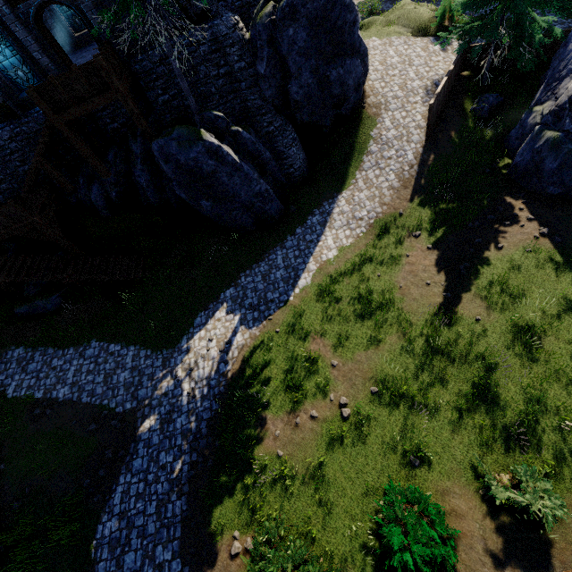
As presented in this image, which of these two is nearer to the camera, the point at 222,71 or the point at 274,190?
the point at 222,71

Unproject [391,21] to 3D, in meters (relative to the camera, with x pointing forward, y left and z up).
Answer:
(20.31, -7.52, 18.76)

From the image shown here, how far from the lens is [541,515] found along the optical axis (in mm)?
6613

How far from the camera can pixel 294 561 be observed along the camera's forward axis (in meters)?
7.52

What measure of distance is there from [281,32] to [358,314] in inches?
477

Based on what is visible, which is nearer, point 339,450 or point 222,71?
point 339,450

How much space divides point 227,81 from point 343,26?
594 cm

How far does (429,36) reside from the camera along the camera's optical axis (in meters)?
18.9

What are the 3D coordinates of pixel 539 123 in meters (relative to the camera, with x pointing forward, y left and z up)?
(12.98, -11.50, 7.36)

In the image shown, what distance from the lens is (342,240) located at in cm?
1451

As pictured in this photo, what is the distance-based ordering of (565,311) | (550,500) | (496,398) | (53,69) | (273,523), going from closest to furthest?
(550,500), (273,523), (496,398), (565,311), (53,69)

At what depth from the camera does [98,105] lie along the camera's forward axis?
39.0 ft

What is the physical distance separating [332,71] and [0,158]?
1751 cm

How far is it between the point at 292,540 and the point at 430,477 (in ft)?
14.9

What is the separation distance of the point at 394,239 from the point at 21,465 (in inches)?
747

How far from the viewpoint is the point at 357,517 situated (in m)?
8.48

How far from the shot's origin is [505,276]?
11.0 meters

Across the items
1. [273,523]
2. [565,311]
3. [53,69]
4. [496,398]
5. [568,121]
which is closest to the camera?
[273,523]

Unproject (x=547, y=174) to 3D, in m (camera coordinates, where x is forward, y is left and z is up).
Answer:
(12.14, -11.10, 4.72)

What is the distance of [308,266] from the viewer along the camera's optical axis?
14.2 meters

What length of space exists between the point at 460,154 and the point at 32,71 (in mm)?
21061

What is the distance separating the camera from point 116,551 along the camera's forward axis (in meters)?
9.70

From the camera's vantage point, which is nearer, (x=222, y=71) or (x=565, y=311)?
(x=565, y=311)
